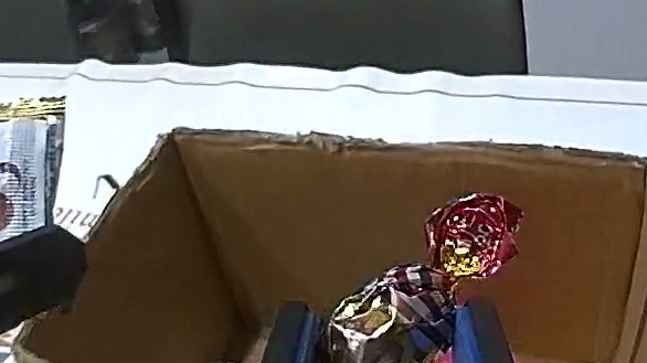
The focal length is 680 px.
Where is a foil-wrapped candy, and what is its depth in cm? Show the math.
Position in the image: (383, 334)
Endpoints: (352, 294), (431, 357)
Apparent size = √((431 − 352)² + (357 − 294)²) = 101 px
Real size ≈ 1.8 cm
Distance from the camera = focal length × real size / apparent size = 680 × 1.8 / 101 = 12.1 cm
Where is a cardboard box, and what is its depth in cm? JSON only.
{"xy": [230, 225], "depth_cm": 35.2}
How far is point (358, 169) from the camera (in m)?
0.307
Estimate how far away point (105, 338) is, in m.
0.272
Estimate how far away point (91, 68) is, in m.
0.764
